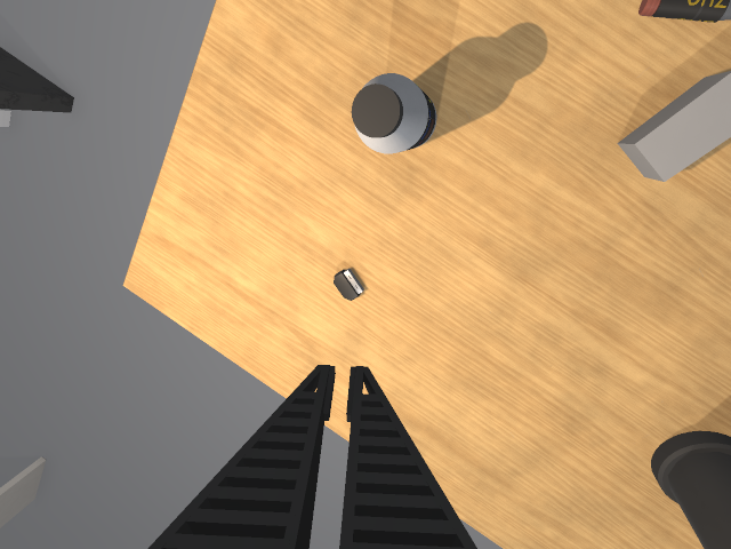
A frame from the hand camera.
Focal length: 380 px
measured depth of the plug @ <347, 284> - 42.0 cm.
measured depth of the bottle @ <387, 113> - 22.6 cm.
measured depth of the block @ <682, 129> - 28.1 cm.
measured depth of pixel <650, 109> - 31.1 cm.
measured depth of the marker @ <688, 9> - 27.4 cm.
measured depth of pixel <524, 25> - 31.3 cm.
